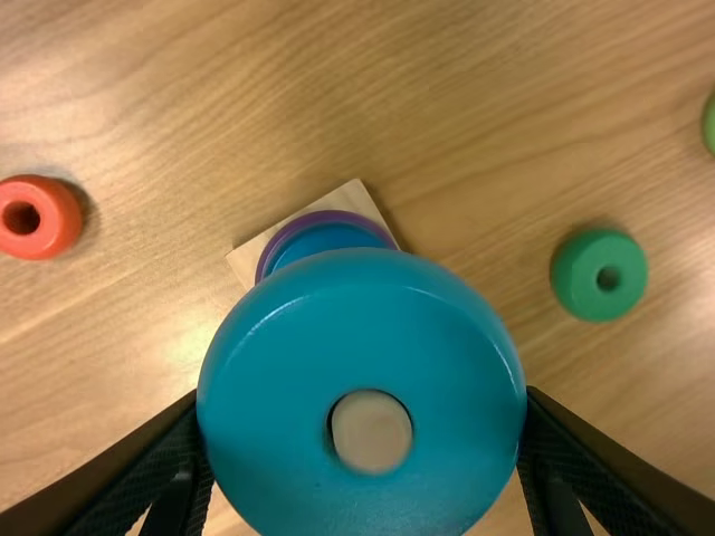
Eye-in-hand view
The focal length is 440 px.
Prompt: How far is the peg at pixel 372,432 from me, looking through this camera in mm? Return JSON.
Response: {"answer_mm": 77}

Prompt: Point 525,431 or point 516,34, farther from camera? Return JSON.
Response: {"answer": "point 516,34"}

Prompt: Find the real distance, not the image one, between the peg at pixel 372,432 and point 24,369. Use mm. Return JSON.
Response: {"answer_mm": 258}

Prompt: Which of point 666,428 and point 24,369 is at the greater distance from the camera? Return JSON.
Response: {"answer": "point 666,428"}

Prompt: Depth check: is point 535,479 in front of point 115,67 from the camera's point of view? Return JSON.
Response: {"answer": true}

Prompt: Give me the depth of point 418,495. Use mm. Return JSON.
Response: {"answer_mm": 82}

